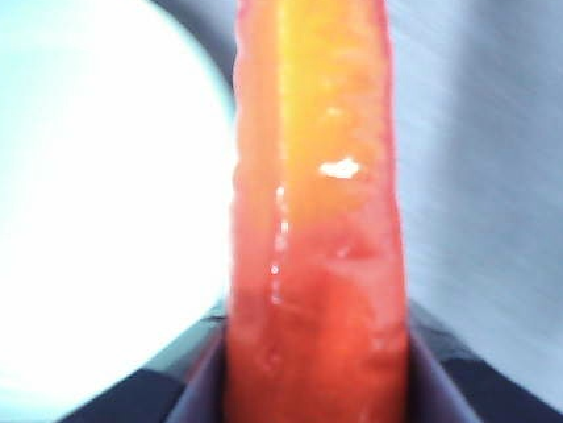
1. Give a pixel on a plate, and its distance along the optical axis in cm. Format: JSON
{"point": [44, 189], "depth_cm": 27.0}
